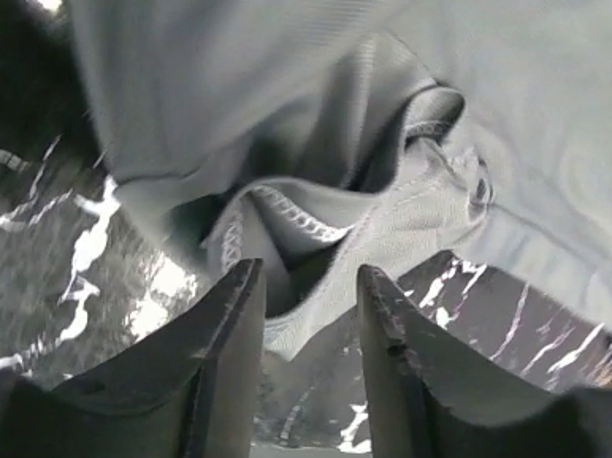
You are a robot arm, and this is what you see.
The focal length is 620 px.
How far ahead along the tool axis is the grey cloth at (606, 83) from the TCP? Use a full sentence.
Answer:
The fingertips would draw level with the grey cloth at (606, 83) after a forward move of 123 mm.
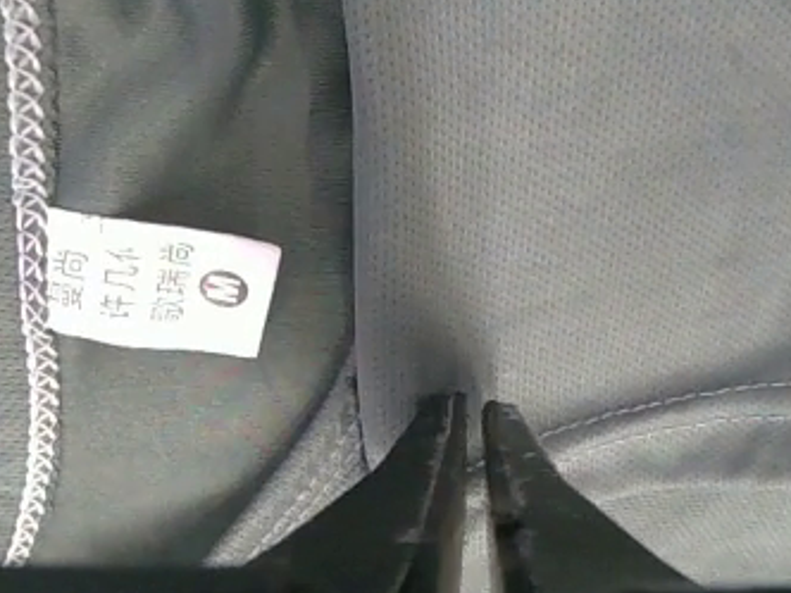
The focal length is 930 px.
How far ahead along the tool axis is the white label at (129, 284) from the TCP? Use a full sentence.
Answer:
The fingertips would draw level with the white label at (129, 284) after a forward move of 6 mm.
